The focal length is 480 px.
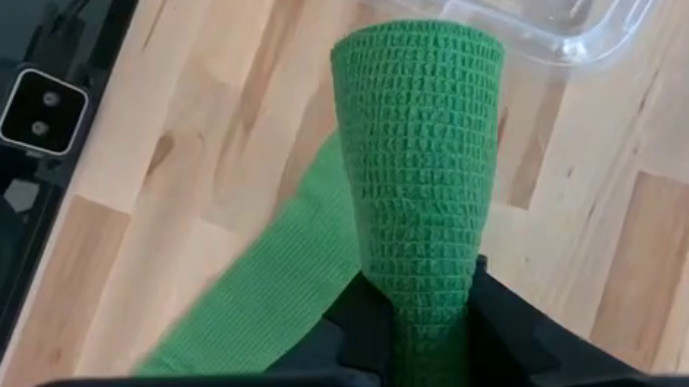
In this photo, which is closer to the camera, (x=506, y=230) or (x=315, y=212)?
(x=506, y=230)

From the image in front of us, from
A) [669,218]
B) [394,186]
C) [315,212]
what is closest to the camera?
[394,186]

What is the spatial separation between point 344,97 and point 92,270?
0.860 ft

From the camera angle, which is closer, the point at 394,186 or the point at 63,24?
the point at 394,186

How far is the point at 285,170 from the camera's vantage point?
26.9 cm

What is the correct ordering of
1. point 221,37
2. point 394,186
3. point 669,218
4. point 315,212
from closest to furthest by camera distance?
point 394,186 → point 669,218 → point 315,212 → point 221,37

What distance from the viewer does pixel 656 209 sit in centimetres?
21.2

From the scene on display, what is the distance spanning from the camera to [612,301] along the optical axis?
0.694 ft

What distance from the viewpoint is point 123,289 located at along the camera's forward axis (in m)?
0.289

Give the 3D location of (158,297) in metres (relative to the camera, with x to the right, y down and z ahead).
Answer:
(-0.107, 0.060, 0.281)

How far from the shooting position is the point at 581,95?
0.229 metres

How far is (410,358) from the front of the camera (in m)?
0.080

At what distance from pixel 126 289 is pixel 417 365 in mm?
253

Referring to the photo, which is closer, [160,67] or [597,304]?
[597,304]

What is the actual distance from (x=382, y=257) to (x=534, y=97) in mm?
185

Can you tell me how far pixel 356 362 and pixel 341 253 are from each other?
19.3 cm

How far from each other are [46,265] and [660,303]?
1.134 ft

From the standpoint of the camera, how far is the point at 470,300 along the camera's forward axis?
0.081m

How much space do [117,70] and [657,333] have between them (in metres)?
0.338

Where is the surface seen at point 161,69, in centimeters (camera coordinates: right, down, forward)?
(-11.3, -7.7, 30.4)

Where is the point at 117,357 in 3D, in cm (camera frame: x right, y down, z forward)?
(-13.1, 9.6, 28.3)

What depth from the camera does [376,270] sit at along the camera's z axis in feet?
0.284

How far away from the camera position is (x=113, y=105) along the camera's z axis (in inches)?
12.20
